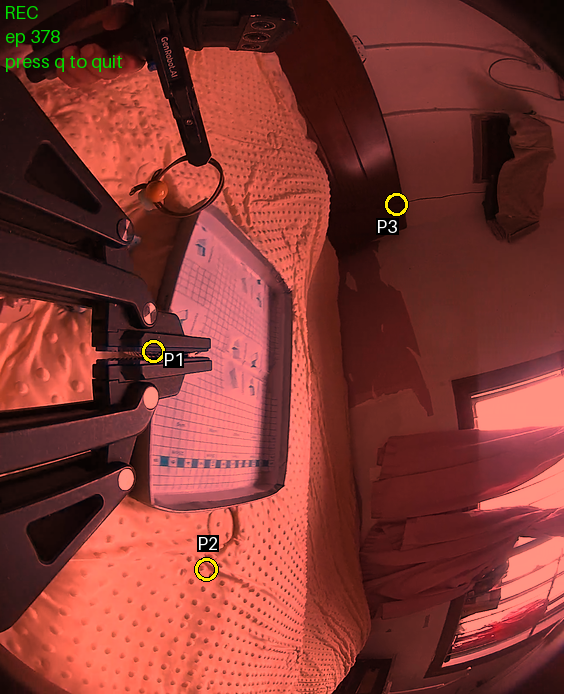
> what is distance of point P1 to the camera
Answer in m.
0.082 metres
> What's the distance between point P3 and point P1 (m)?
1.407 metres
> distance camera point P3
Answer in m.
1.091 metres
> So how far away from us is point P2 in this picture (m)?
0.220 metres
